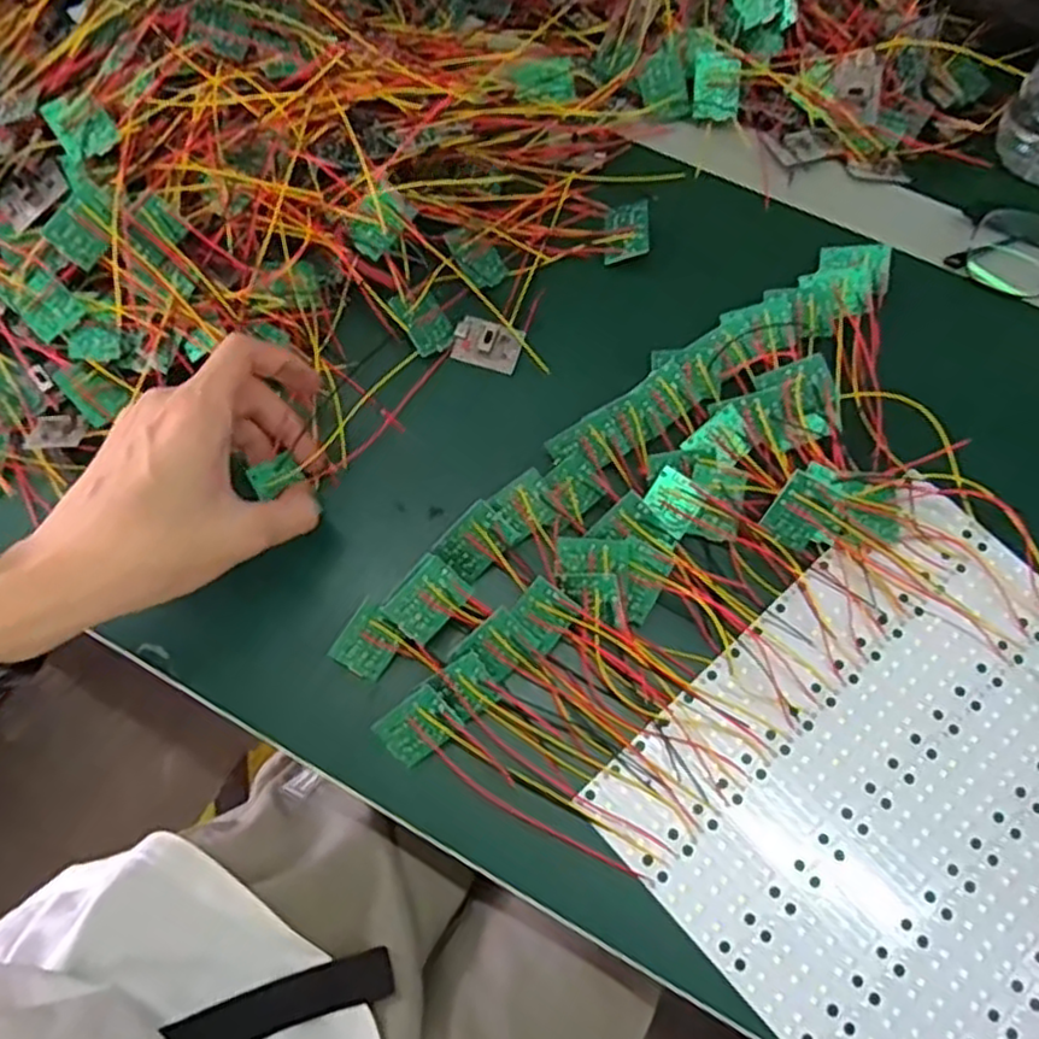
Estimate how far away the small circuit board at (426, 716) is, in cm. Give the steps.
Edge pixels: (388, 751), (447, 702)
Physical size: about 3.5 cm
Size in the image = sqrt((447 - 388)^2 + (751 - 702)^2) = 77 px
Focal length: about 810 px
Depth = focal length * physical size / size in the image = 810 * 3.5 / 77 = 36.8 cm
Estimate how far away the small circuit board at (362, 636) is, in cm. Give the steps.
Edge pixels: (378, 606), (338, 664)
Physical size: about 3.3 cm
Size in the image = sqrt((378 - 338)^2 + (664 - 606)^2) = 70 px
Depth = focal length * physical size / size in the image = 810 * 3.3 / 70 = 38.2 cm
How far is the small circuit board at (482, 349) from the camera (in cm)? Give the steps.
Edge pixels: (453, 335), (520, 354)
Physical size: about 3.8 cm
Size in the image = sqrt((520 - 453)^2 + (354 - 335)^2) = 70 px
Depth = focal length * physical size / size in the image = 810 * 3.8 / 70 = 44.0 cm
